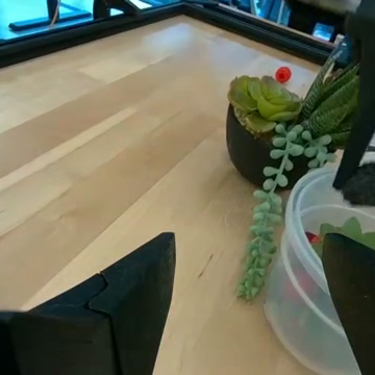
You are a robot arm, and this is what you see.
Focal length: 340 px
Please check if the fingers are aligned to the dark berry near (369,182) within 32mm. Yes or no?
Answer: no
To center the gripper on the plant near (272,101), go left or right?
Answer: Right for the plant near (272,101).
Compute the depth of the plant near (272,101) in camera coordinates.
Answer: Estimated at 273mm.
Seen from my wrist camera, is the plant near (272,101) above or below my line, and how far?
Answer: Go 31mm up.
